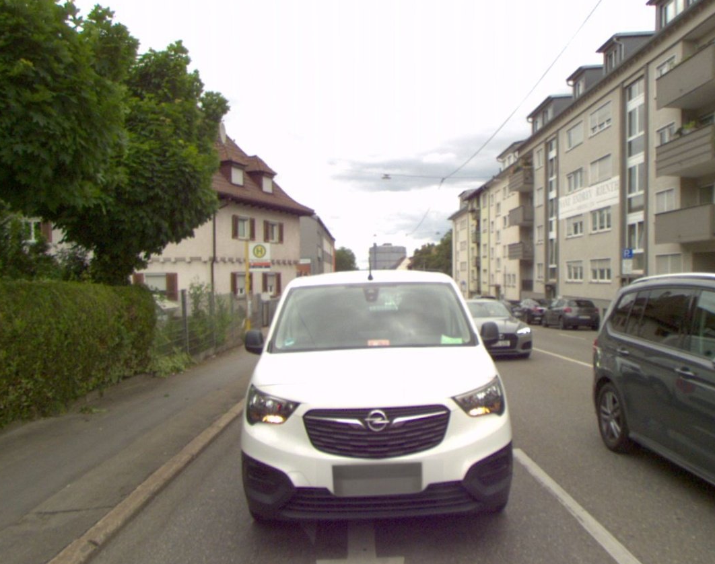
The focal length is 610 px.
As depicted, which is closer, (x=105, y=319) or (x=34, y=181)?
(x=34, y=181)

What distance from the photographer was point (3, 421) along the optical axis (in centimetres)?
645

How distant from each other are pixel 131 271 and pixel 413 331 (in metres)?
6.80

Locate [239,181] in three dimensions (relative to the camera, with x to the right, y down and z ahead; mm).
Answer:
(-5995, -5147, 32126)

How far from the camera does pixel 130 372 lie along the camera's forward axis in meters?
10.0

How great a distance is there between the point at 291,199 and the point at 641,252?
2006cm

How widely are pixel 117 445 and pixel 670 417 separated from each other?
5557 mm

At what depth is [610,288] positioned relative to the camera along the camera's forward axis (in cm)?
3184

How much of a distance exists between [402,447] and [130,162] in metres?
7.28

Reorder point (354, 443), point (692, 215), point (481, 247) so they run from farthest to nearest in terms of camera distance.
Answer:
point (481, 247) → point (692, 215) → point (354, 443)

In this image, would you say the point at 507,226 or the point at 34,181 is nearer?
the point at 34,181

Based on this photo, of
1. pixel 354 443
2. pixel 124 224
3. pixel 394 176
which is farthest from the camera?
pixel 394 176

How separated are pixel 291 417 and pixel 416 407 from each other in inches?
29.5

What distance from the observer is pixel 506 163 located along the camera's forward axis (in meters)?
57.9

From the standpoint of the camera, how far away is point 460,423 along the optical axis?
3552 mm

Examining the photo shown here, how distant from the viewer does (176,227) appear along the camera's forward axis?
1018cm

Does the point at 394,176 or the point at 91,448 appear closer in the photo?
the point at 91,448

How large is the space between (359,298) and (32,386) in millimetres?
4151

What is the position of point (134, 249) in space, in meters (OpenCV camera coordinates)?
(-3.48, -0.50, 9.82)

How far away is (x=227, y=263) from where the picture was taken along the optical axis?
3062cm

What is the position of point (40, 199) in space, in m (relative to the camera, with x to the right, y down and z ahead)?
(-3.43, -0.89, 6.87)

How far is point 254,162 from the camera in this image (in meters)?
35.0

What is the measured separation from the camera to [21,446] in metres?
6.67
